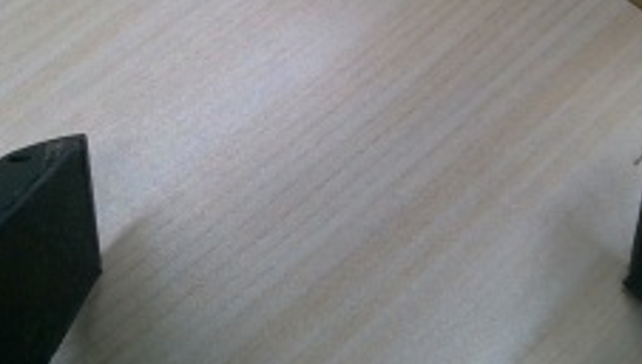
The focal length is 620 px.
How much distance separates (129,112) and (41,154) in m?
0.03

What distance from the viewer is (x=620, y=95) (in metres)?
0.12

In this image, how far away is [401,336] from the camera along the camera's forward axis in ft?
0.33

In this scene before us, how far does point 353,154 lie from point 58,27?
0.216 ft

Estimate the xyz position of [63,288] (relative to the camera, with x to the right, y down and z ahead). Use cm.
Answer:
(-3.4, 1.4, 8.3)

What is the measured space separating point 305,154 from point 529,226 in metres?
0.04

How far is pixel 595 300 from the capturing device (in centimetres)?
10.2

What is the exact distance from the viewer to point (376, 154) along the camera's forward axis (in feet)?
0.36

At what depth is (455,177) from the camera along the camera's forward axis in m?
0.11

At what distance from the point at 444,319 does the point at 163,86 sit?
6.6cm

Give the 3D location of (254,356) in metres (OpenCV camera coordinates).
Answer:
(-0.010, 0.027, 0.098)

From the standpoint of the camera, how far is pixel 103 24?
122 millimetres

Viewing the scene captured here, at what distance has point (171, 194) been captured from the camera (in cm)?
10.8

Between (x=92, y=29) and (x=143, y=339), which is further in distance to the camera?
(x=92, y=29)

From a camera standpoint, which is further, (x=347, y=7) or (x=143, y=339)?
(x=347, y=7)

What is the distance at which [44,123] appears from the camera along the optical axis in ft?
0.37

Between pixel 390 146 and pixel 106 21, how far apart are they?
6.3cm

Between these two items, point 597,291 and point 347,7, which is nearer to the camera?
point 597,291

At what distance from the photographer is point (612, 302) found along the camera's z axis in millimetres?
101

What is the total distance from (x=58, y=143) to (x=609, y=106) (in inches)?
3.77

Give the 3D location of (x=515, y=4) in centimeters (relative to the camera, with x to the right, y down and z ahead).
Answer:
(4.0, -3.6, 12.4)
